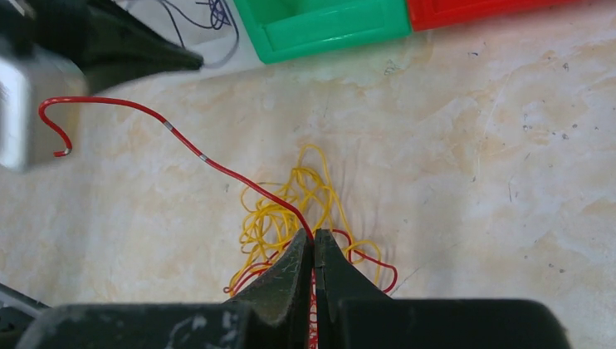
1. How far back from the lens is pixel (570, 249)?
Around 186 millimeters.
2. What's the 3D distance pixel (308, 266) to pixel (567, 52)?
Somewhere around 211 millimeters.
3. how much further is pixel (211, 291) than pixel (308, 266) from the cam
213 millimeters.
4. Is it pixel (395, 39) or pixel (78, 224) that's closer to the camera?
Pixel (395, 39) is in front.
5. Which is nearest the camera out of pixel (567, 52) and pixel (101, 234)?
Pixel (567, 52) is closer to the camera.
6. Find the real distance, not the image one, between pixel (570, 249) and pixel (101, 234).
About 440 millimeters apart.
